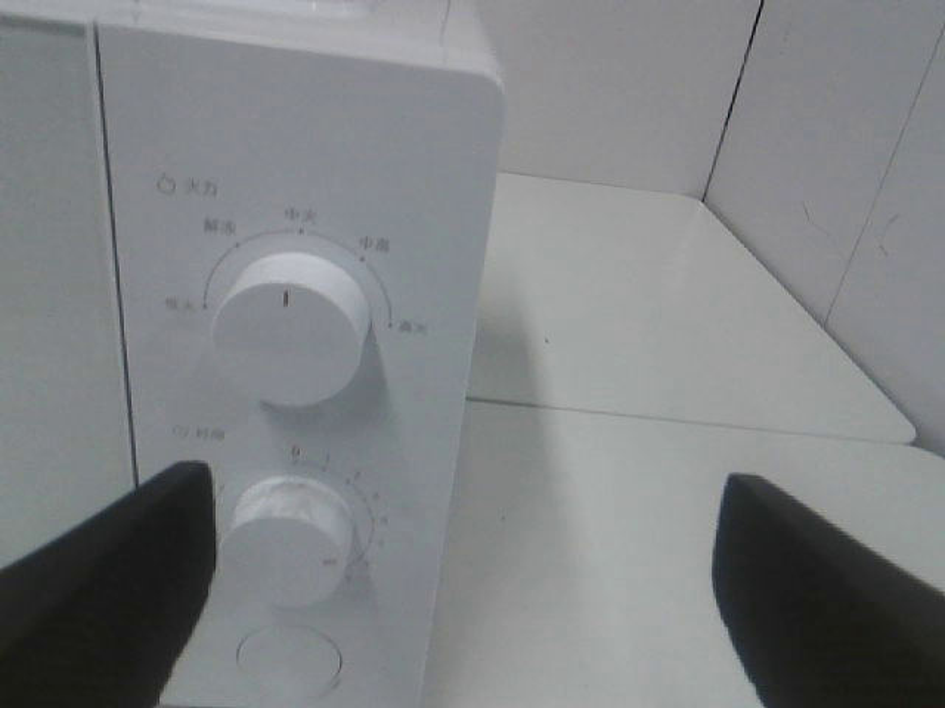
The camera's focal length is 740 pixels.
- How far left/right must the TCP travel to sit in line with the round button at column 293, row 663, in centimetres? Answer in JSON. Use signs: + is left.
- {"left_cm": 6.0}
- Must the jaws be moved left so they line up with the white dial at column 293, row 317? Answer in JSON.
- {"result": true}
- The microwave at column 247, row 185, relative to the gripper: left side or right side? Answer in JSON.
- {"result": "left"}
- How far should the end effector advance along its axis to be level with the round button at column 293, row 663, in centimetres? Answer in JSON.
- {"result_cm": 9.8}
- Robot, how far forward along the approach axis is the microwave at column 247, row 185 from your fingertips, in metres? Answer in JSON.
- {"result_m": 0.080}
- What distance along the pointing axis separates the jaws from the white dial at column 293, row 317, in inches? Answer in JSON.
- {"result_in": 2.7}
